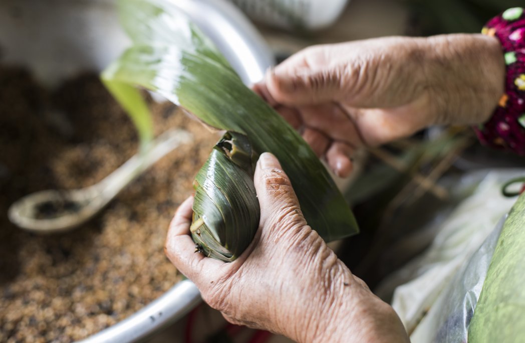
Of the surface at [186, 251] and the surface at [467, 58], the one in front from the camera's view is the surface at [186, 251].
The camera's distance to the spoon handle located at [142, 163] comes out to 494 millimetres.
In camera coordinates, the surface at [76, 47] has a depth of 564 millimetres.
By my estimate, the surface at [270, 122] is 379 millimetres from the camera.
